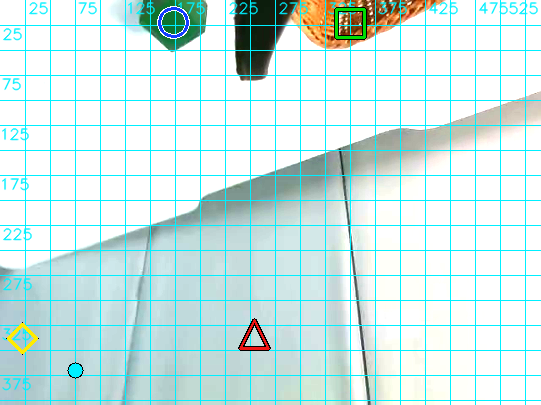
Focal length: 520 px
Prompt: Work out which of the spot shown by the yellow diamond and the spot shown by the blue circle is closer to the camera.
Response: spot shown by the blue circle

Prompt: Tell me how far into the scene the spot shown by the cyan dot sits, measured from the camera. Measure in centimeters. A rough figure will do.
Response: 91

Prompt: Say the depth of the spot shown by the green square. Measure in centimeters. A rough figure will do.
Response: 54

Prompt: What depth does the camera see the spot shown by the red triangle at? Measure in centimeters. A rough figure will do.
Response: 77

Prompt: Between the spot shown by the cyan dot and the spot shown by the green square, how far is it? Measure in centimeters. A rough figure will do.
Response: 74

